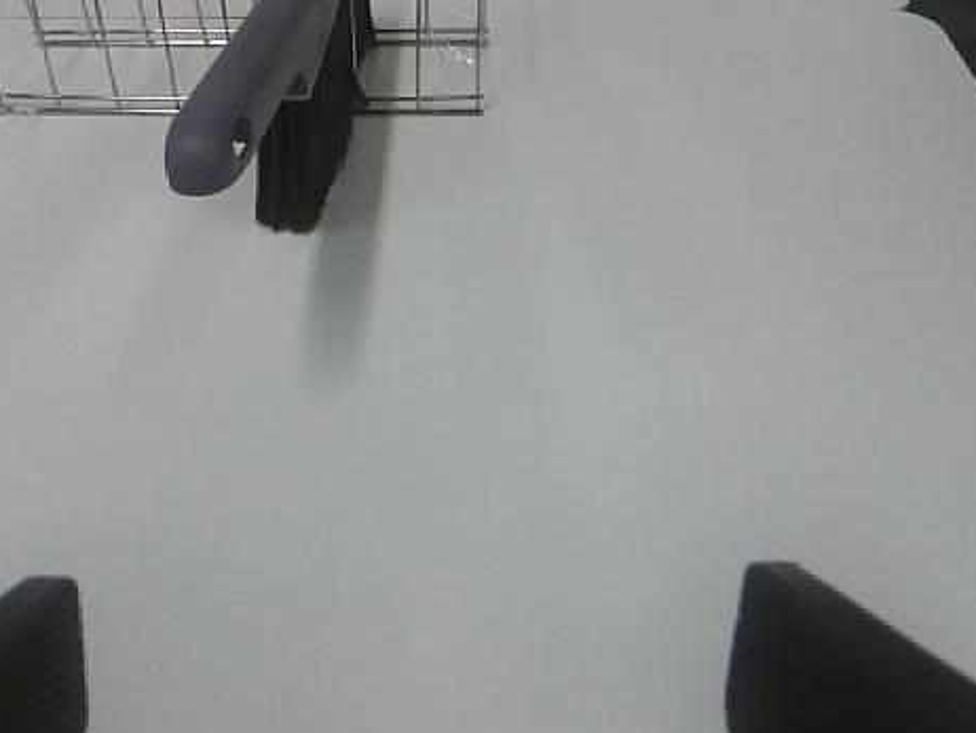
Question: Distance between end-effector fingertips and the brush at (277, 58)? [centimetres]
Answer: 37.8 cm

